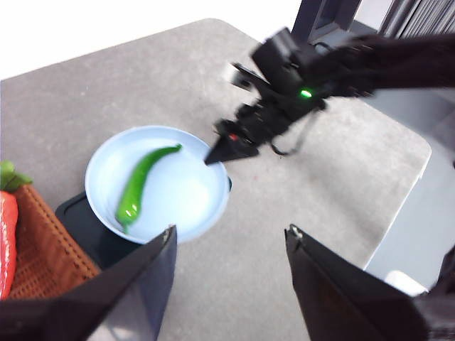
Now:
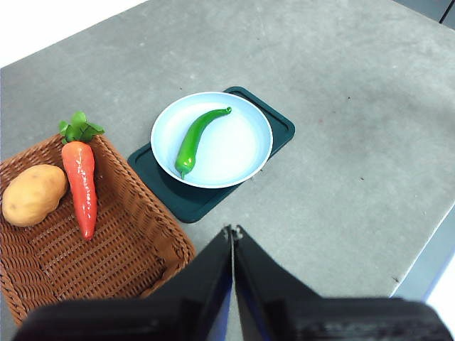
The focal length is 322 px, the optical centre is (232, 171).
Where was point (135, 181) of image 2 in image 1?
[62, 235]
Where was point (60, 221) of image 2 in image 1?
out of view
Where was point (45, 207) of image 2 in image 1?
out of view
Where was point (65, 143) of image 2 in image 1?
out of view
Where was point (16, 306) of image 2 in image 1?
out of view
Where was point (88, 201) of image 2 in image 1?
[6, 257]
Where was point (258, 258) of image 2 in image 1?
on the gripper
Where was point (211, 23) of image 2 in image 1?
[155, 79]
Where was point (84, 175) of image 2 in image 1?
[4, 228]
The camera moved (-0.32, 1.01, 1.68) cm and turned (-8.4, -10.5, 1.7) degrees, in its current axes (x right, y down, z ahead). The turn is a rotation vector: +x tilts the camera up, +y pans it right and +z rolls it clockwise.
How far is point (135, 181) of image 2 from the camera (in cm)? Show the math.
Same point in image 1: (62, 235)
Lens distortion: small
Corrected for the turn = (62, 235) rotated by (8.4, 10.5, -1.7) degrees = (135, 188)
Disparity in y = 188 - 181 = 7 px, too small to triangulate
Depth by eye ≈ 44.2 cm
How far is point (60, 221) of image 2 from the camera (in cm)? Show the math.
Same point in image 1: out of view, so can't triangulate
Depth by eye ≈ 46.1 cm
